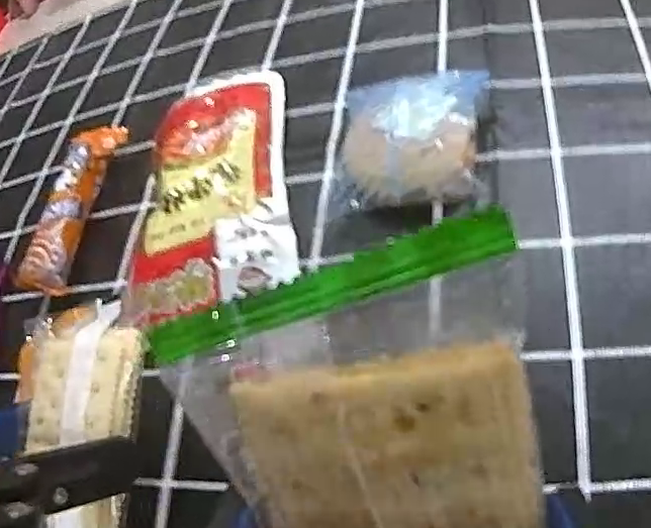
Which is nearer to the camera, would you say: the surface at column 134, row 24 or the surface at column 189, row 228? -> The surface at column 189, row 228.
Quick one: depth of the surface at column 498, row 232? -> 9.3 cm.
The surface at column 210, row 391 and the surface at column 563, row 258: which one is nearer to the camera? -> The surface at column 210, row 391.
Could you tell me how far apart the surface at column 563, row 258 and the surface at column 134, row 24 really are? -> 38.2 cm.
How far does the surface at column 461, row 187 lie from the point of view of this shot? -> 24.4 cm.
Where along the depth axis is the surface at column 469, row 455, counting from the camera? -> 9.7 cm.
